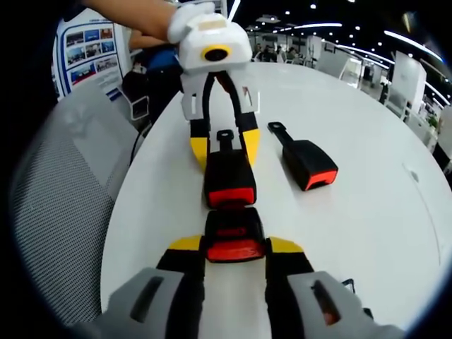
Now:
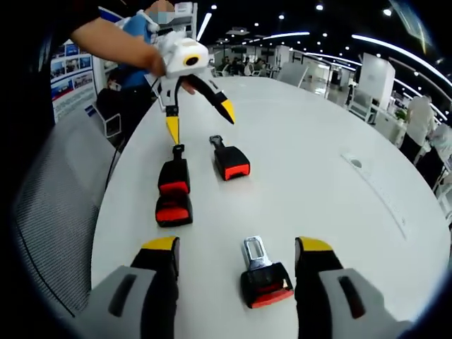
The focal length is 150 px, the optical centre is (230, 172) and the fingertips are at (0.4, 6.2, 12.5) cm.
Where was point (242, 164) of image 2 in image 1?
[330, 171]
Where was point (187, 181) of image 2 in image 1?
[254, 186]
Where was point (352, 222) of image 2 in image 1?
out of view
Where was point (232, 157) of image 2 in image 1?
[315, 159]
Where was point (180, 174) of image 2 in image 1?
[239, 174]
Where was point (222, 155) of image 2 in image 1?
[300, 154]
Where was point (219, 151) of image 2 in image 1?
[292, 146]
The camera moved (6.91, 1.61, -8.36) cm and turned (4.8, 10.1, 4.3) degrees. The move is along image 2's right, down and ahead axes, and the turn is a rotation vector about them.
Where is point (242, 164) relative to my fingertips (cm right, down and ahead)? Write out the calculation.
In image 1: (330, 171)
Lens distortion: too large to triangulate
Depth: about 24.9 cm
Right of the camera = (x - centre x) * depth / focal length = (242 - 230) * 24.9 / 150 = 2.0 cm
Down from the camera = (y - centre y) * depth / focal length = (164 - 172) * 24.9 / 150 = -1.3 cm
From the fingertips = (right, down, depth) - fingertips = (2.0, -1.3, 24.9) - (0.4, 6.2, 12.5) = (1.6, -7.5, 12.4) cm
Between the fingers? no
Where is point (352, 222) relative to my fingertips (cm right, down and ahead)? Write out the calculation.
In image 1: out of view, so can't triangulate
Depth: about 18.3 cm
Right of the camera: about 21.0 cm
Down from the camera: about 8.6 cm
From the fingertips = (right, down, depth) - fingertips = (21.0, 8.6, 18.3) - (0.4, 6.2, 12.5) = (20.6, 2.4, 5.8) cm
Between the fingers? no
